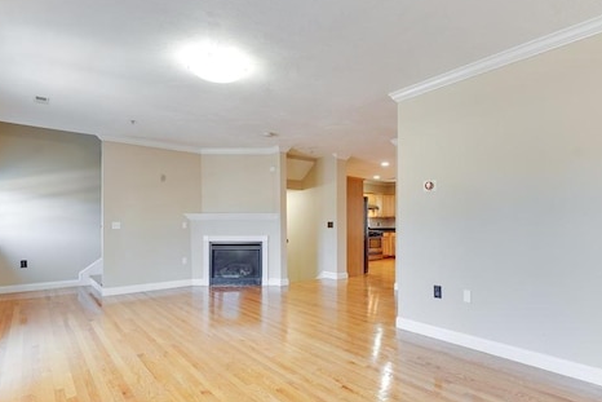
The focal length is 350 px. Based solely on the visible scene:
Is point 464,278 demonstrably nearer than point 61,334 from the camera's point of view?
Yes

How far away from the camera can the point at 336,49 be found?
2.82 meters

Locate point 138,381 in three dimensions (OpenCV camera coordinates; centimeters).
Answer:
(-117, 133, 264)

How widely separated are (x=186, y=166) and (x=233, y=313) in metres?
3.19

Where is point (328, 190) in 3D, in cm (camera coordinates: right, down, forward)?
(62, -20, 734)

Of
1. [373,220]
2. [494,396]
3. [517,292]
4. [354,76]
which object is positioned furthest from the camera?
[373,220]

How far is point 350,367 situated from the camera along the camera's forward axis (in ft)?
8.98

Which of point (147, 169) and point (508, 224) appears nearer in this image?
point (508, 224)

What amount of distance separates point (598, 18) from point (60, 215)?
758cm

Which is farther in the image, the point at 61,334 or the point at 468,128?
the point at 61,334

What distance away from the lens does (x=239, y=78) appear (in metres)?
3.37

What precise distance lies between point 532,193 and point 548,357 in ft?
4.20

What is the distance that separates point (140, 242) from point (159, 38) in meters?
4.20

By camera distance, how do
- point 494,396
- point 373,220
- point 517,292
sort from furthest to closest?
point 373,220, point 517,292, point 494,396

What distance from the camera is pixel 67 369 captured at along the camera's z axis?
9.63 ft

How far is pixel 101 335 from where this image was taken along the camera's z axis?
12.4ft

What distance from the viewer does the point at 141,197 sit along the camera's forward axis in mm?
6162

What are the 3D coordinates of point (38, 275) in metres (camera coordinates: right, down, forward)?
(-4.36, 1.27, 6.27)

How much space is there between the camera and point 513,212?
2759 millimetres

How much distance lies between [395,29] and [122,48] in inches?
83.1

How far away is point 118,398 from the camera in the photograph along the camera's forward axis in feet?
7.88

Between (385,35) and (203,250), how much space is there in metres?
5.14

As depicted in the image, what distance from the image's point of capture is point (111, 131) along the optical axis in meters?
5.60
